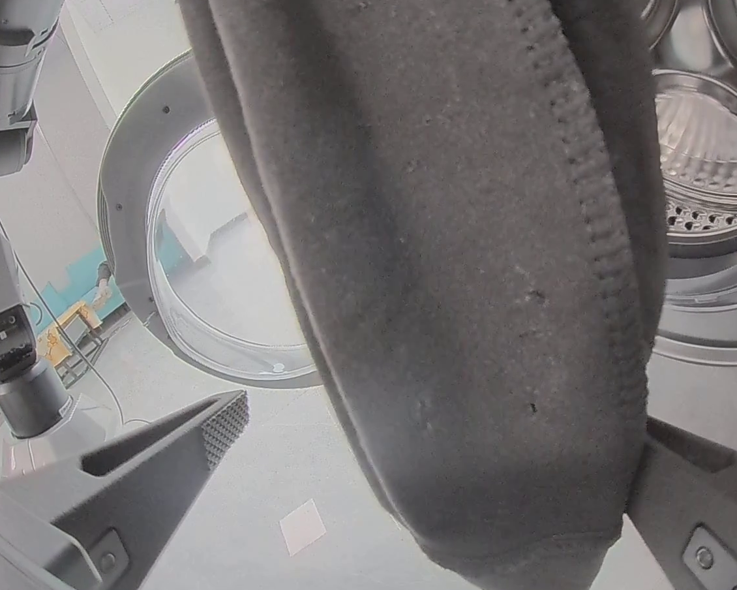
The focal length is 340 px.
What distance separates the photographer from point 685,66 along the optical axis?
9.93 inches

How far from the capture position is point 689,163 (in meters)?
0.326

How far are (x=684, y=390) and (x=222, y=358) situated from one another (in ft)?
1.677

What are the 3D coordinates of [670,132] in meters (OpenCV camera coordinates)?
(0.433, -0.213, 0.331)

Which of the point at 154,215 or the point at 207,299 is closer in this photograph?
the point at 154,215

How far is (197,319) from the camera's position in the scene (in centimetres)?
41.5

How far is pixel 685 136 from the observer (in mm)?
315

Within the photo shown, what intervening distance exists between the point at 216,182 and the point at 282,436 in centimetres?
68.3

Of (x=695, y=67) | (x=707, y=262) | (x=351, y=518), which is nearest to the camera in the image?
(x=707, y=262)

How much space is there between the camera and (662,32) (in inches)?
9.58

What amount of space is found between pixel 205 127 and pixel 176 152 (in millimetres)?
44

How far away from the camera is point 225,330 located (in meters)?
0.429

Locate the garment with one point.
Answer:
(406, 114)

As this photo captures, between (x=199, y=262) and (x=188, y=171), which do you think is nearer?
(x=188, y=171)

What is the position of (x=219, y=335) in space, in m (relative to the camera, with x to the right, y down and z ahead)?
(-0.191, 0.057, 0.429)

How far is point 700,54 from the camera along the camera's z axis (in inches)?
8.78

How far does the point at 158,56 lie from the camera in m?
2.627

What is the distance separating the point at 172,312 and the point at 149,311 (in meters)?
0.043
